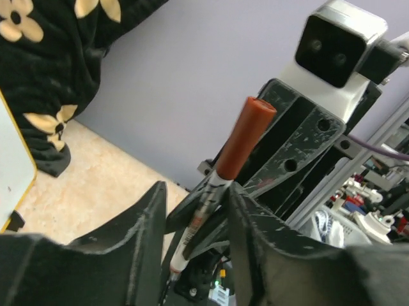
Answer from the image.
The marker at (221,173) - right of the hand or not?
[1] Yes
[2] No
1
